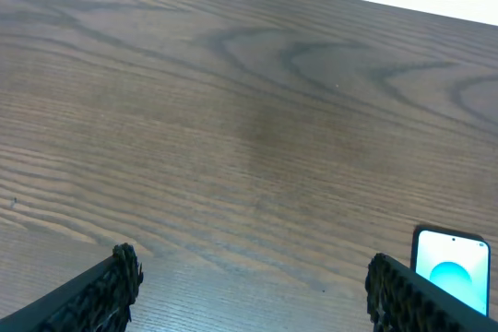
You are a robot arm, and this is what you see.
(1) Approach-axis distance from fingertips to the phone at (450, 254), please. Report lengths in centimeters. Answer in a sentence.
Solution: Moving straight along its axis, the tool tip reaches the level of the phone at (450, 254) after 16.0 cm.
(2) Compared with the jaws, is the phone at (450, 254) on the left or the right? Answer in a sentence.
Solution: For alignment with the phone at (450, 254), the direction of travel is right.
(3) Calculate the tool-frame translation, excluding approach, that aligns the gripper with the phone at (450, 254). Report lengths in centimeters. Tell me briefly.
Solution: Go 20.0 cm right and 14.0 cm down.
